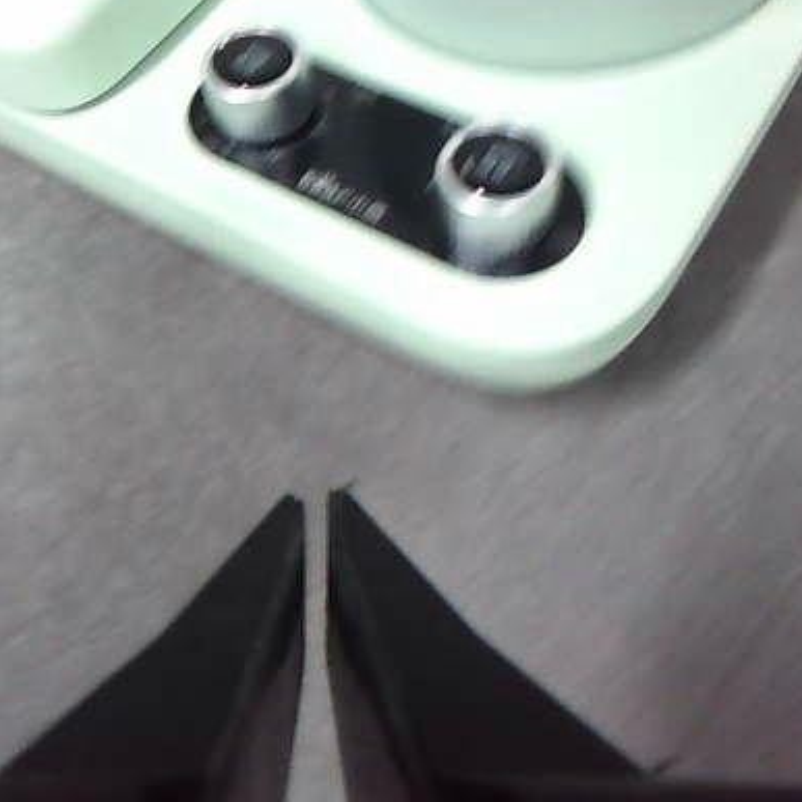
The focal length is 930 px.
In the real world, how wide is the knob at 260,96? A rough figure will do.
Roughly 3 cm.

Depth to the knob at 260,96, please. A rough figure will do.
It's roughly 28 cm from the lens.

